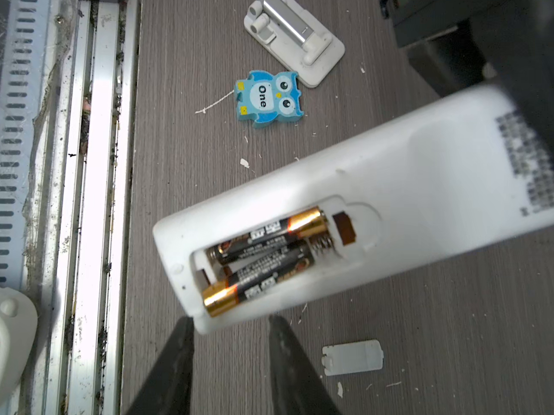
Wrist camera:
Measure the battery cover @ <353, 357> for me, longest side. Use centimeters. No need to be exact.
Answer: About 7 cm
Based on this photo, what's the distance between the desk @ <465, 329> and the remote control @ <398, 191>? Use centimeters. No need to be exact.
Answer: About 33 cm
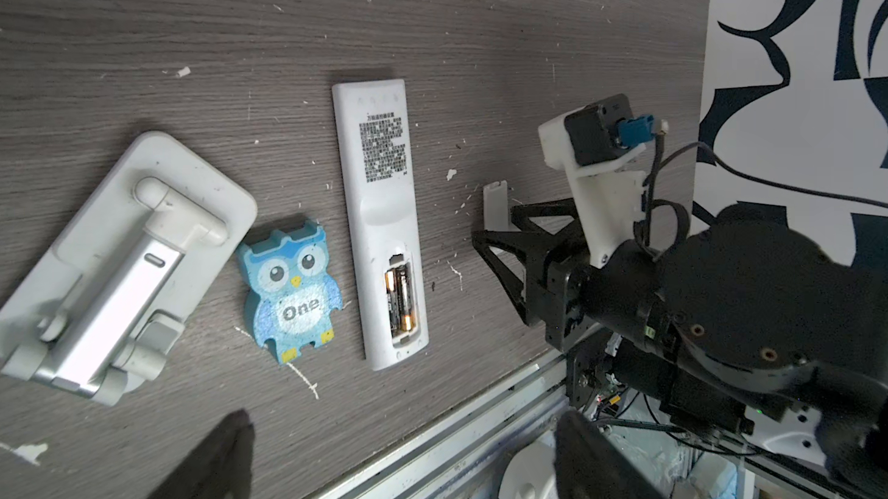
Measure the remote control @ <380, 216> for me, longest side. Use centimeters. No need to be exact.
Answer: About 18 cm
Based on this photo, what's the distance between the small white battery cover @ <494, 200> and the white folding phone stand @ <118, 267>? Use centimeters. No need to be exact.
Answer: About 27 cm
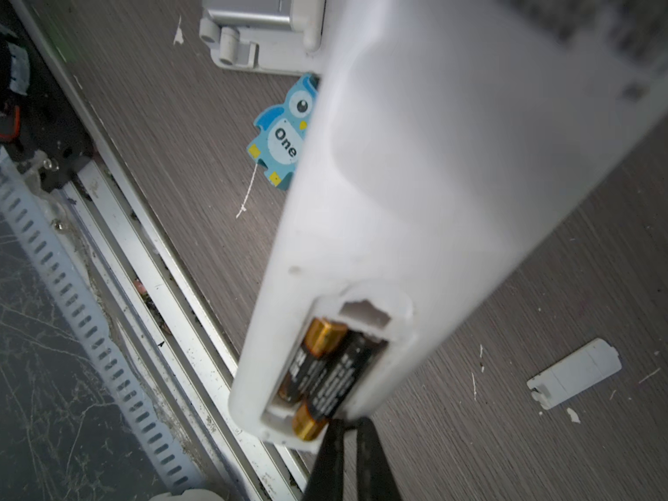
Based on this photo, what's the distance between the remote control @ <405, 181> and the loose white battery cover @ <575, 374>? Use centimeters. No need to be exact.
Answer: About 24 cm
